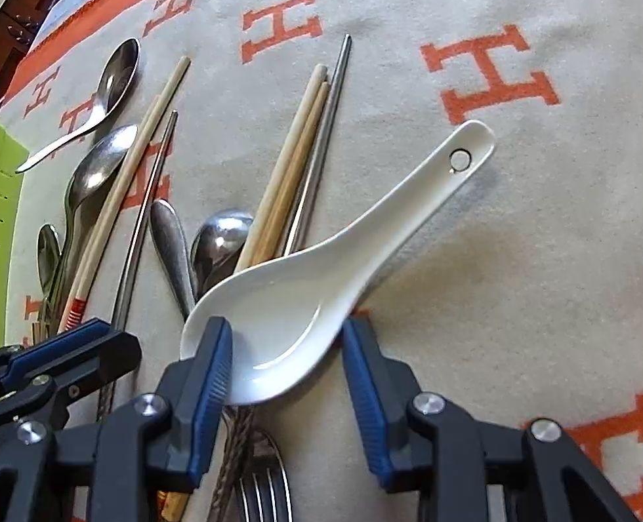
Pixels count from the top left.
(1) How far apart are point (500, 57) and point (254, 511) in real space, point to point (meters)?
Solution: 0.197 meters.
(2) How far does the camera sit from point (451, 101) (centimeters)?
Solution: 13.9 centimeters.
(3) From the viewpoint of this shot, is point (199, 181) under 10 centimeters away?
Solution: No.
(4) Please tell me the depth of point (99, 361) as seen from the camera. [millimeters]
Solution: 136 millimeters.
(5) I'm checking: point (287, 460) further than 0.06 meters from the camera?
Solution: Yes.
